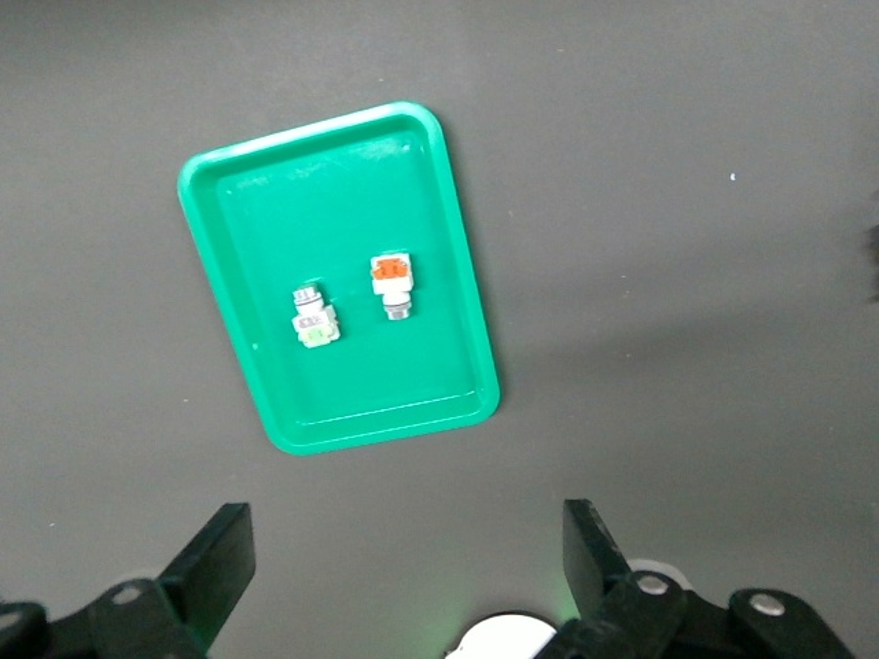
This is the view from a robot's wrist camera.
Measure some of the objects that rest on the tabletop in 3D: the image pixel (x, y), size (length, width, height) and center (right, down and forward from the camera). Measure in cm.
green plastic tray: [271, 216]; [32.7, 26.0, 3.0]; [-9.4, -3.7, 55.0] cm

